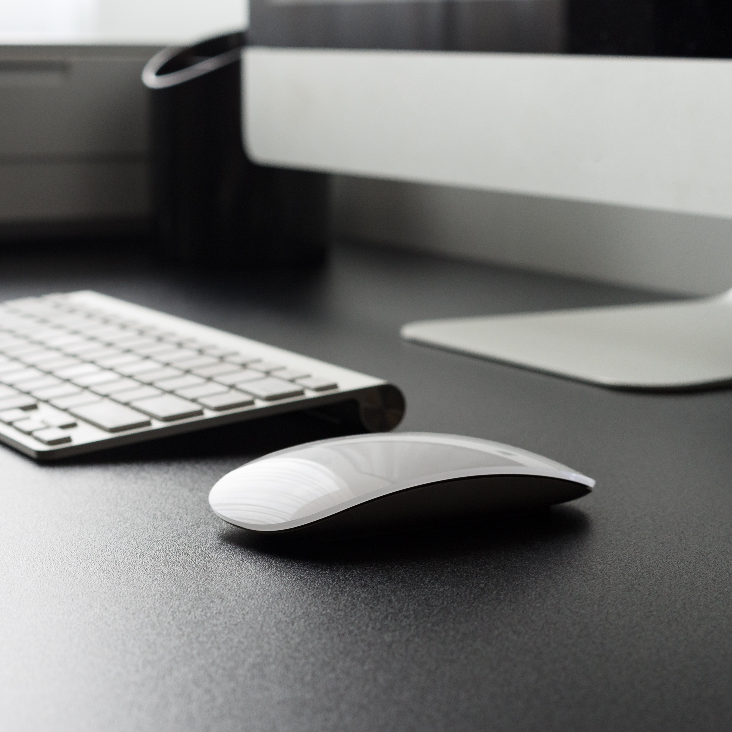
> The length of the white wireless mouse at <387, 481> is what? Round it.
Roughly 4 inches.
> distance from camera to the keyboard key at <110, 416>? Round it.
Roughly 21 inches.
